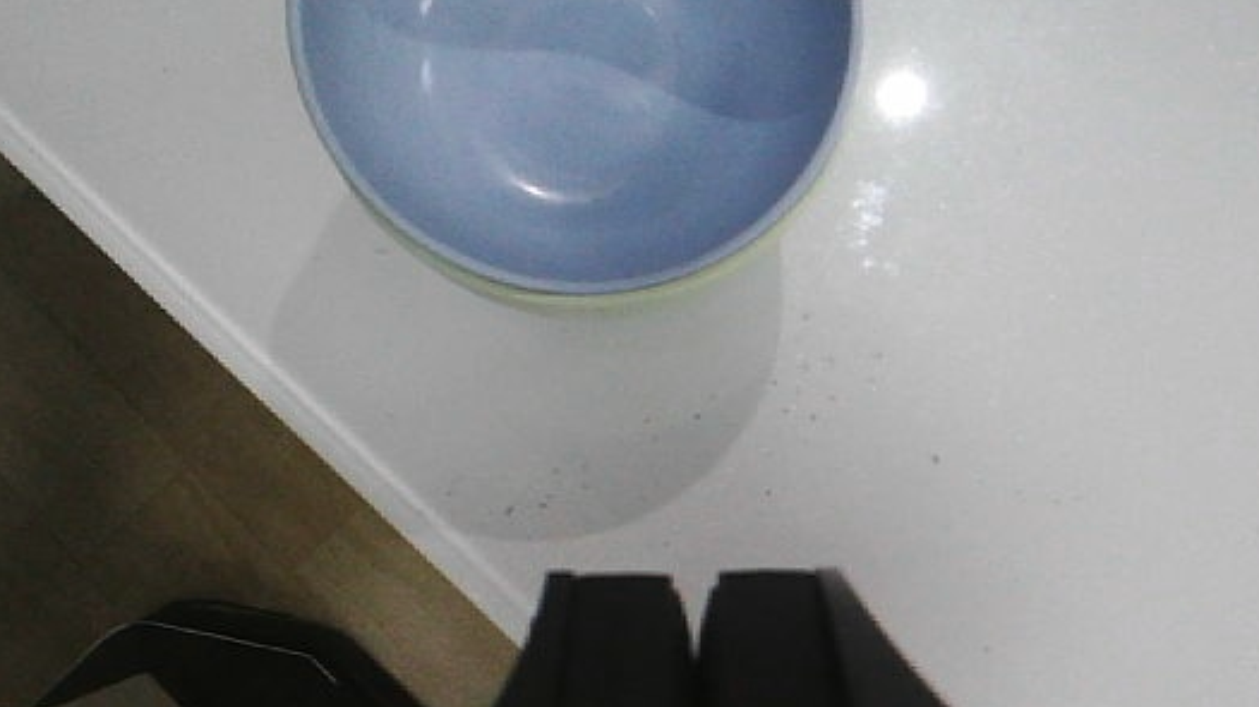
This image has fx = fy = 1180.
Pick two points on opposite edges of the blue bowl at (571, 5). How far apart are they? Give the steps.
Physical size ≈ 13.3 cm
Edge pixels: (293, 45), (850, 45)
Apparent size = 850 - 293 = 557 px
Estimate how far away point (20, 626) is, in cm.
97.6
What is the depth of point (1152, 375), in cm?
33.0
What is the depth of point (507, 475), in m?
0.32
